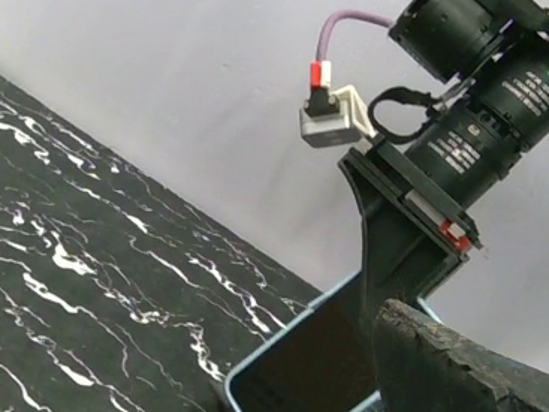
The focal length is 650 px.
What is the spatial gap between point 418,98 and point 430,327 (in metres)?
0.392

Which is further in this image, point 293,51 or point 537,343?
point 537,343

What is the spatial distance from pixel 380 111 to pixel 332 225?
0.456ft

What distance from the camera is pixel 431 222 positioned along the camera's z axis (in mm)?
420

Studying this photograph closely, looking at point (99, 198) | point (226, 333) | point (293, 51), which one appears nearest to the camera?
point (226, 333)

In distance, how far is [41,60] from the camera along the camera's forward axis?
0.793 meters

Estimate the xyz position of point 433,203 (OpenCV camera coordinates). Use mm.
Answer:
(97, -1, 417)

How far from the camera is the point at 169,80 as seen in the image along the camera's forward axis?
760 mm

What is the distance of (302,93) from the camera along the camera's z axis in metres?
0.731

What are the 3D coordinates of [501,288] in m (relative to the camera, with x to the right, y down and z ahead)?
(0.253, 0.094, 0.763)

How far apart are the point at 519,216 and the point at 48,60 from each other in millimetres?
580

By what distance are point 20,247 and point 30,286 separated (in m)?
0.048

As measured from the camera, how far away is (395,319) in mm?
137

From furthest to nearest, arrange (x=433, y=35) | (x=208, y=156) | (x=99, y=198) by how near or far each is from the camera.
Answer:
(x=208, y=156) → (x=99, y=198) → (x=433, y=35)

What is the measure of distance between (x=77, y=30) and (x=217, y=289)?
37.5 cm

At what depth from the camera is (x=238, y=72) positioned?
74.0 cm

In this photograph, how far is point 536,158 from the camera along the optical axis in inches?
28.25

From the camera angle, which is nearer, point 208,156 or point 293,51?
point 293,51

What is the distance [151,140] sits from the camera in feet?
2.564

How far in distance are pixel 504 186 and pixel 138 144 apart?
1.372 ft

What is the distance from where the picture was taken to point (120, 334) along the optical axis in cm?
49.8

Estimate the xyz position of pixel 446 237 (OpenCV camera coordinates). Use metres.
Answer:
(0.105, 0.020, 0.416)
